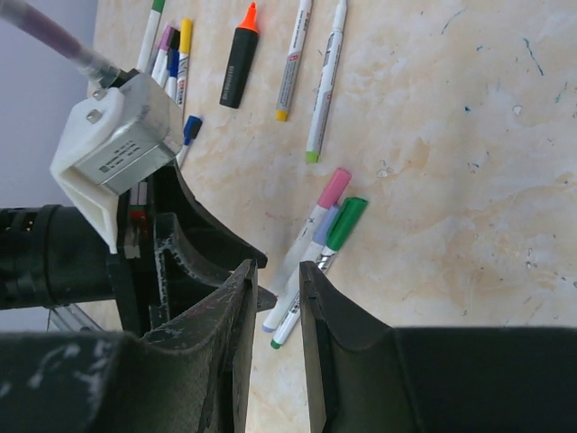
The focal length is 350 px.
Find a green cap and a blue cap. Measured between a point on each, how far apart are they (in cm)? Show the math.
Green cap: at (353, 207), depth ~ 24.4 cm
Blue cap: at (321, 234), depth ~ 26.2 cm
Offset across the image ~ 2.9 cm
Depth offset = 26.2 - 24.4 = 1.8 cm
Total distance = sqrt(offset across the image**2 + depth offset**2) = sqrt(2.9**2 + 1.8**2) = 3.4 cm
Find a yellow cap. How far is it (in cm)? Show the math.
Location: (187, 24)
Edges: (184, 52), (186, 19)
Span in the image = sqrt((186 - 184)**2 + (52 - 19)**2) = 33 px
Physical span ~ 4.0 cm
Distance from the camera = focal length * physical span / span in the image = 350 * 4.0 / 33 = 42.4 cm
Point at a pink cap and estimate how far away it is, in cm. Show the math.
Location: (341, 178)
Edges: (323, 207), (345, 170)
Span in the image = sqrt((345 - 323)**2 + (207 - 170)**2) = 43 px
Physical span ~ 3.1 cm
Distance from the camera = focal length * physical span / span in the image = 350 * 3.1 / 43 = 25.2 cm
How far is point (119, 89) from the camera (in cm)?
14.5
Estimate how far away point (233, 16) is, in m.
0.37
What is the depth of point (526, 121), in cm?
18.6
